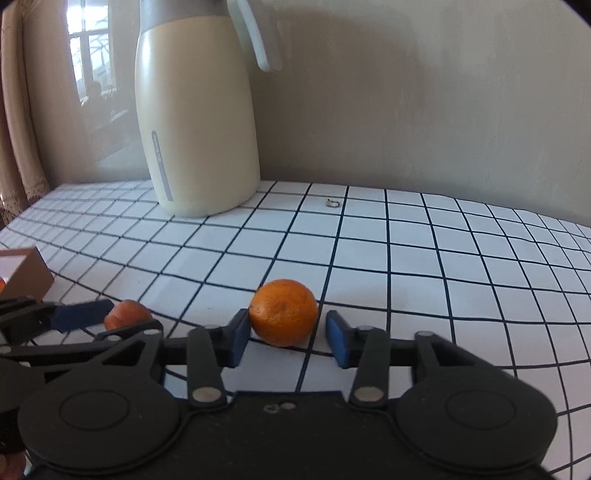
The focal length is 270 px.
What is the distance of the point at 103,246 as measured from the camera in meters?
0.265

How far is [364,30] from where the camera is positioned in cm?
23.5

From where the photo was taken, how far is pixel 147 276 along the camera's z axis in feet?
0.728

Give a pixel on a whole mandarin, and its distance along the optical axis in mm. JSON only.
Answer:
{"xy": [283, 312], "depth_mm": 143}

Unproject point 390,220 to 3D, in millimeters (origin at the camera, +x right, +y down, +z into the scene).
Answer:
(102, -30, 264)

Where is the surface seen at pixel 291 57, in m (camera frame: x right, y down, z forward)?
(0.003, -0.238, 0.278)

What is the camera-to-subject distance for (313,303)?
151 mm

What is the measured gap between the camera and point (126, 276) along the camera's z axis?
22.2 centimetres

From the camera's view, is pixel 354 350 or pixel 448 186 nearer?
pixel 354 350

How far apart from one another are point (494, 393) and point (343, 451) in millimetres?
41

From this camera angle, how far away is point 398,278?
0.201 meters

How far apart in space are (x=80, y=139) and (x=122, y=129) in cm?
15.7

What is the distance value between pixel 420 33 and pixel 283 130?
0.222 m

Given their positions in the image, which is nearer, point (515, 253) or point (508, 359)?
point (508, 359)

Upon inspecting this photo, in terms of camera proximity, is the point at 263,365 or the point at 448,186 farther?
the point at 448,186

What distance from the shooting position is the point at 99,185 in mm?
430

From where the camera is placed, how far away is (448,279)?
19.3 centimetres

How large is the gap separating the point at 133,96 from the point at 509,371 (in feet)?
1.894
